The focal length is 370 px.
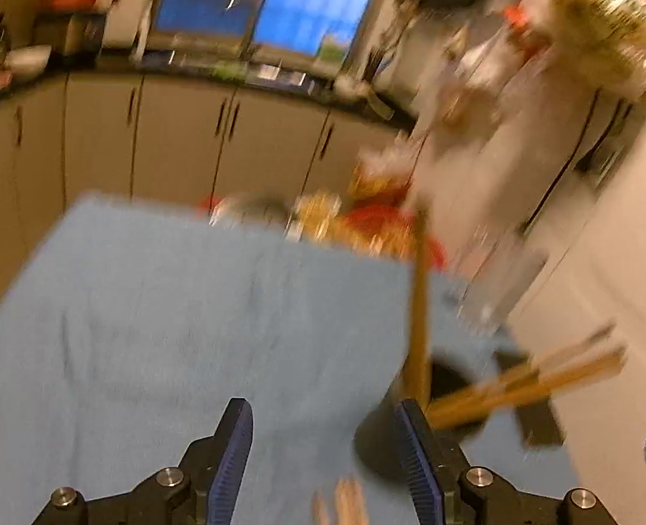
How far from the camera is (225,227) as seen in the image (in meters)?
0.510

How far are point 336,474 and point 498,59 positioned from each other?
98.2cm

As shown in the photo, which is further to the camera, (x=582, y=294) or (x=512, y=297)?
(x=582, y=294)

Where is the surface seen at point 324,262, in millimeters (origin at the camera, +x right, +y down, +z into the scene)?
(2, 0, 518)

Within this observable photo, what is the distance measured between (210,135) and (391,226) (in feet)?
2.672

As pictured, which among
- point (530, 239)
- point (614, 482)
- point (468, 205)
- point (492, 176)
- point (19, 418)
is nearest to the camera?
point (19, 418)

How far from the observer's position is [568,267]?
0.577 meters

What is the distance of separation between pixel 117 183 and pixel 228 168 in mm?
509

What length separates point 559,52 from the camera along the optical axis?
48.5cm

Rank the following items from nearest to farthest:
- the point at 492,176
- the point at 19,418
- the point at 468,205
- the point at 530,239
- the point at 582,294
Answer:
the point at 19,418, the point at 582,294, the point at 530,239, the point at 492,176, the point at 468,205

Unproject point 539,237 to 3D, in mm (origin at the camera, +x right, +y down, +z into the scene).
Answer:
(449, -66, 671)

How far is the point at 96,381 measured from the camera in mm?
260

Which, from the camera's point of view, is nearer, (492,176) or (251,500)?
(251,500)

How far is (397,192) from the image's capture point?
4.311 feet

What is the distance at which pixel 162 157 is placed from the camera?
1360mm

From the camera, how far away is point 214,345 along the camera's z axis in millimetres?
338

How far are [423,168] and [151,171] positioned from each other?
107.9 centimetres

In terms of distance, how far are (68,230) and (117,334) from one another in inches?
7.80

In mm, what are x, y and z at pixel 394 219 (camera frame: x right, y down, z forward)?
(197, -122, 1005)

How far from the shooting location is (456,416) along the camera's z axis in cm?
25.1

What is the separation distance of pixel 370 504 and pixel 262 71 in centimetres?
169.5

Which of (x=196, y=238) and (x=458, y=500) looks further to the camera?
(x=196, y=238)

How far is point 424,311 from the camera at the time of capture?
0.234m
